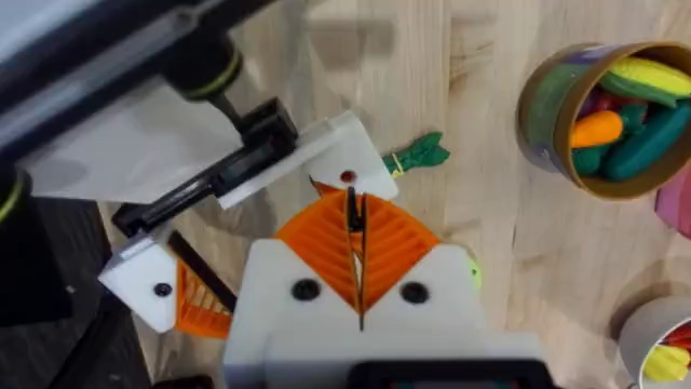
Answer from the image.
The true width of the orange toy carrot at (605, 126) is 3 cm.
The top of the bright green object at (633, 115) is 8 cm above the table.
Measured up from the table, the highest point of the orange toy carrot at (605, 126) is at 9 cm.
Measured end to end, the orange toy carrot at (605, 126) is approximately 4 cm.
